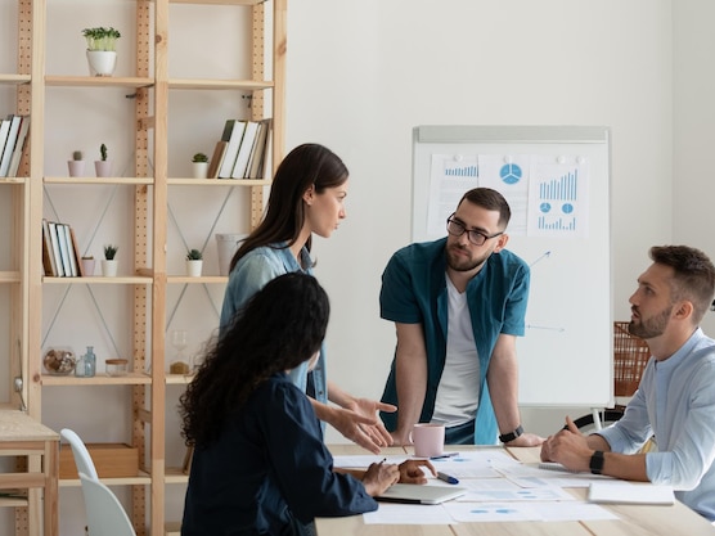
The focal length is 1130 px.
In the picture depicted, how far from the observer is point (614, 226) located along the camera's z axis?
5.11 metres

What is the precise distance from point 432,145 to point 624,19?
4.23 feet

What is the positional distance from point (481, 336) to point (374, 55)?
2024mm

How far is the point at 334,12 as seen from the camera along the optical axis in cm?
485

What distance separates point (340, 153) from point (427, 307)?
68.1 inches

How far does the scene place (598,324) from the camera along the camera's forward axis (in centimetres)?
441

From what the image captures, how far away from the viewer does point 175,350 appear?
4.64m

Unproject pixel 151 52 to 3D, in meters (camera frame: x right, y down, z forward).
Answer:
(-0.85, -0.89, 4.67)

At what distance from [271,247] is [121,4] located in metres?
2.38

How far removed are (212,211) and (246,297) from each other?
7.33ft

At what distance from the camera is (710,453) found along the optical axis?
249cm

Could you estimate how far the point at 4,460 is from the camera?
4.64 metres

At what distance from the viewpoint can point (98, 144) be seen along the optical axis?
15.4 ft

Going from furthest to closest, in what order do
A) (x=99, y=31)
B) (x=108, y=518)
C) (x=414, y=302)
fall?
(x=99, y=31) > (x=414, y=302) > (x=108, y=518)

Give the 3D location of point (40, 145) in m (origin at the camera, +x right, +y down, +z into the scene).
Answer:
(-1.21, -0.47, 4.32)

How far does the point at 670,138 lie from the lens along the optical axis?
5.11m

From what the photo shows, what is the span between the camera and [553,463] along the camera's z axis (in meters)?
2.73

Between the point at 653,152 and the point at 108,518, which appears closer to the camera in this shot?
the point at 108,518

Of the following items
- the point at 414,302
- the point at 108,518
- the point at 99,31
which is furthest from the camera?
the point at 99,31

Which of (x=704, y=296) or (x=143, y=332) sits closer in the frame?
(x=704, y=296)

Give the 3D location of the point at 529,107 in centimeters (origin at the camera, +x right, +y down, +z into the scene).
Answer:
(76, -71, 503)

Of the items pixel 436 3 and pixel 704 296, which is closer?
pixel 704 296

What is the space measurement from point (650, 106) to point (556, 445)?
9.36 ft
